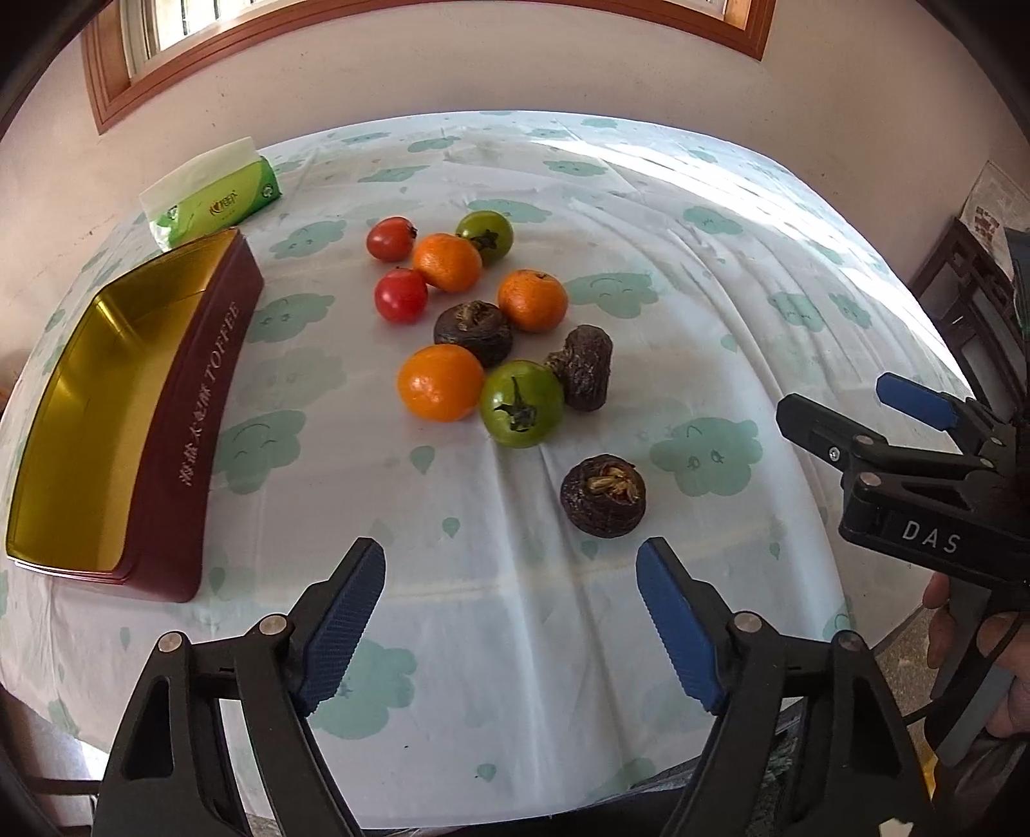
Q: Hey, how wide's the dark wrinkled fruit @ x=602, y=492?
A: 33 mm
Q: How far from the camera would you say the dark wrinkled fruit @ x=602, y=492 is?
A: 149 mm
